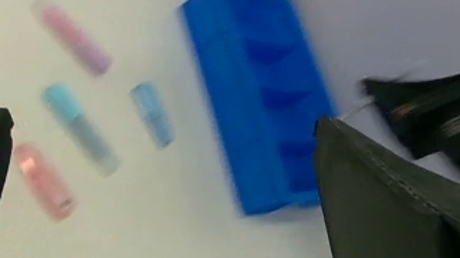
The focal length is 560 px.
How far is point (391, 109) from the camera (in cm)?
60.5
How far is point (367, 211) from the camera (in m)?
0.10
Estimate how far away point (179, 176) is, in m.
0.69
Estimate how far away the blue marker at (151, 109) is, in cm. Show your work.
Real size ≈ 8.3 cm
Opposite edges: (140, 84), (167, 143)
Size in the image = sqrt((167 - 140)^2 + (143 - 84)^2) = 65 px
Depth = focal length * real size / size in the image = 560 * 8.3 / 65 = 71.5 cm
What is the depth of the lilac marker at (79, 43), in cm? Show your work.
Real size ≈ 11.8 cm
Opposite edges: (37, 1), (106, 69)
Size in the image = sqrt((106 - 37)^2 + (69 - 1)^2) = 97 px
Depth = focal length * real size / size in the image = 560 * 11.8 / 97 = 68.1 cm
